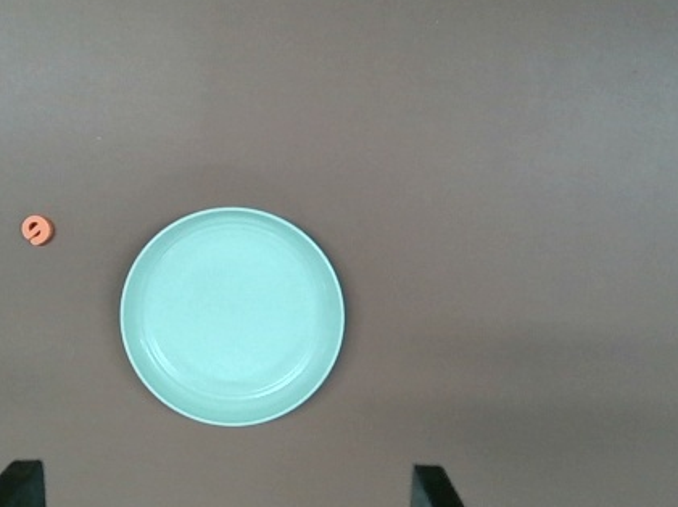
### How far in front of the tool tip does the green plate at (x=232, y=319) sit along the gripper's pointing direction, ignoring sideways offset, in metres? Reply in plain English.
The green plate at (x=232, y=319) is 0.404 m ahead.

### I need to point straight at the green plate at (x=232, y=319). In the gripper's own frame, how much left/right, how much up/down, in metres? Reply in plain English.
The in-plane displacement from the gripper axis to the green plate at (x=232, y=319) amounts to 0.024 m to the left and 0.049 m down.

